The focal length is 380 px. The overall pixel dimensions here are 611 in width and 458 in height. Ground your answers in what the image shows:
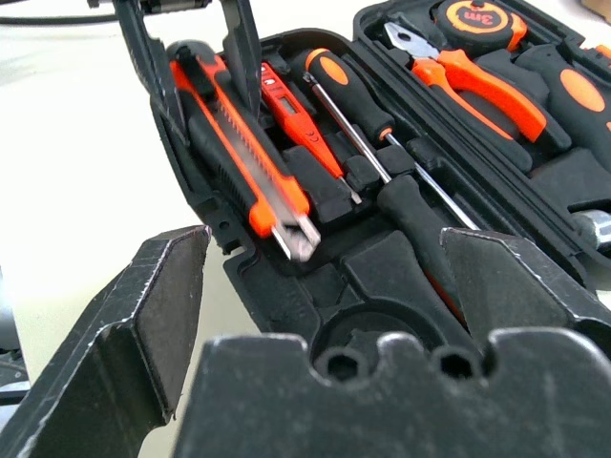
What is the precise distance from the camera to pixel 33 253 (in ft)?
0.654

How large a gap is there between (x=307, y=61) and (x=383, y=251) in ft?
0.487

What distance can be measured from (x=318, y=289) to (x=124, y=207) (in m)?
0.119

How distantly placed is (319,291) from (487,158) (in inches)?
4.66

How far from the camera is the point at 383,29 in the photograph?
0.281m

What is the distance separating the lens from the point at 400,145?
0.718ft

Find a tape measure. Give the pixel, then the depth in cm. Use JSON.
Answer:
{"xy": [474, 17], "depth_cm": 27.9}

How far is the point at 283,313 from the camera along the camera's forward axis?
6.35 inches

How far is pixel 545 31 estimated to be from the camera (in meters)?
0.277

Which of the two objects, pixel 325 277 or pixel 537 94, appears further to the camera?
pixel 537 94

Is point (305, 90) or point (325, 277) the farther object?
point (305, 90)

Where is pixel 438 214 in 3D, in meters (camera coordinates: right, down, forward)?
(0.074, -0.007, 0.205)

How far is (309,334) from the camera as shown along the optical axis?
0.157 meters

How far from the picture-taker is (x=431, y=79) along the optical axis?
0.240 metres

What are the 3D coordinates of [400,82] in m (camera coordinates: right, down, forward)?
(0.063, -0.092, 0.241)

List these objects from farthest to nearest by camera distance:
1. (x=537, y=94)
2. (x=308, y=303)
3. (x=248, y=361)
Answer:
(x=537, y=94) → (x=308, y=303) → (x=248, y=361)

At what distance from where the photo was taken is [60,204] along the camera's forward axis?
21.4 cm

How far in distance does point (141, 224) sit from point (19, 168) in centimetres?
9.5
